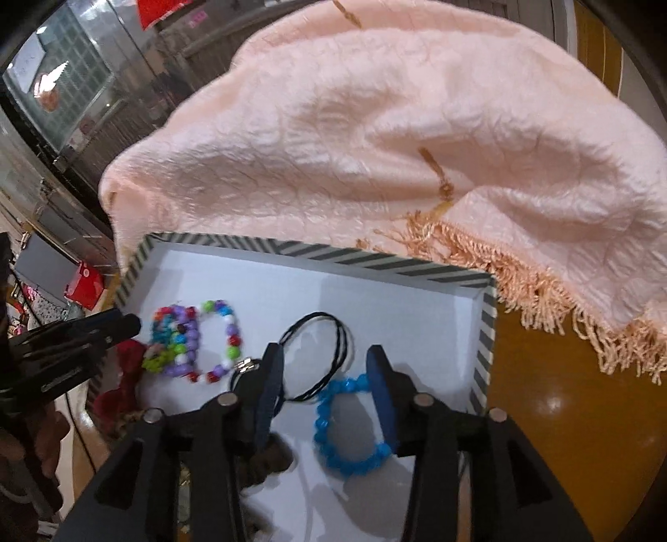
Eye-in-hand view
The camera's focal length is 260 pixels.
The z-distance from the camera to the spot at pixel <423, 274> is 150 mm.
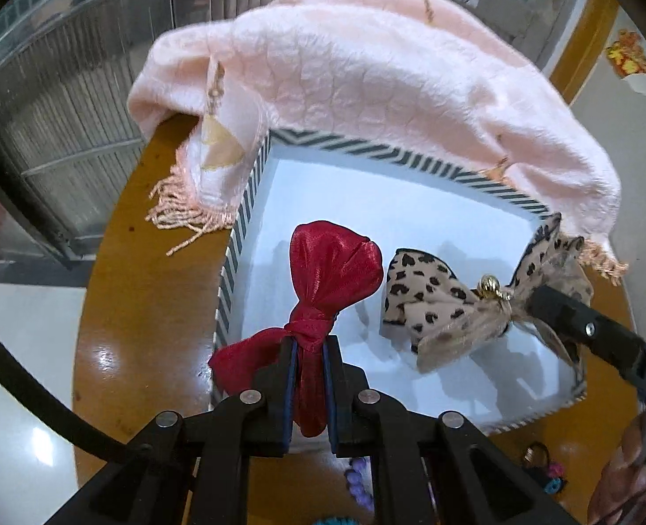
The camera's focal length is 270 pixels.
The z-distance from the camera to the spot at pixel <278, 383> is 85 mm.
